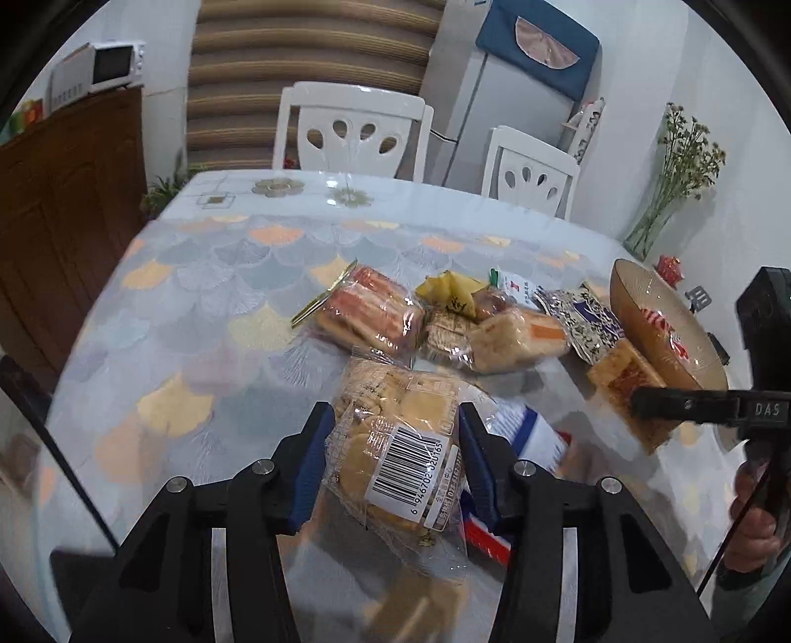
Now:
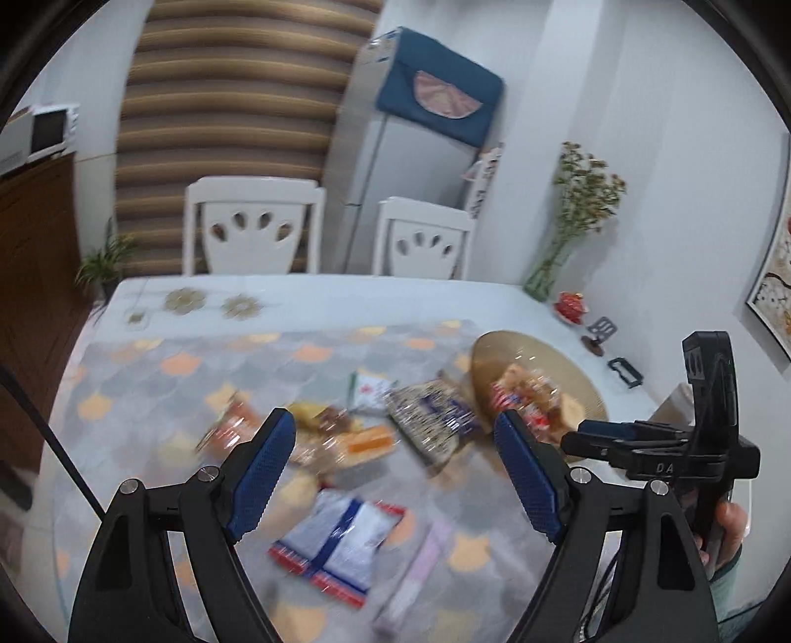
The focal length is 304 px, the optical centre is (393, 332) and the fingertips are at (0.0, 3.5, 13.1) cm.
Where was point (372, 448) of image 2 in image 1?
[548, 338]
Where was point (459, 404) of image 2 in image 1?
[613, 318]
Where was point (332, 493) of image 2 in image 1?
[494, 399]
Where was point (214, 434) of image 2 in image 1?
[325, 303]
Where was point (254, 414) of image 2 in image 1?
[387, 285]
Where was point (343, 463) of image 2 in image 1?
[526, 347]
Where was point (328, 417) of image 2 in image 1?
[488, 296]
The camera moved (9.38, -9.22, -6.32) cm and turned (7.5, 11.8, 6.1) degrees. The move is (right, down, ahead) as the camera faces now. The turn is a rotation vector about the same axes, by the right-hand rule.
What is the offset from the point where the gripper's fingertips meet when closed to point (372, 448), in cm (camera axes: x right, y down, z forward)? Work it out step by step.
In image 1: (548, 338)
Lens distortion: too large to triangulate
Depth by eye ≈ 28.3 cm
Right of the camera ≈ -2.1 cm
Down from the camera ≈ 11.4 cm
From the fingertips = (right, down, depth) - fingertips = (-2.1, 11.4, 28.3) - (0.0, 3.5, 13.1) = (-2.1, 7.9, 15.2) cm
Would closing now pinch that exact spot? no
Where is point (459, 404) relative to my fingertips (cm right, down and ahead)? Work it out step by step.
In image 1: (613, 318)
Lens distortion: too large to triangulate
Depth by eye ≈ 36.9 cm
Right of the camera ≈ 8.3 cm
Down from the camera ≈ 9.2 cm
From the fingertips = (right, down, depth) - fingertips = (8.3, 9.2, 36.9) - (0.0, 3.5, 13.1) = (8.3, 5.7, 23.8) cm
Would closing now pinch that exact spot? no
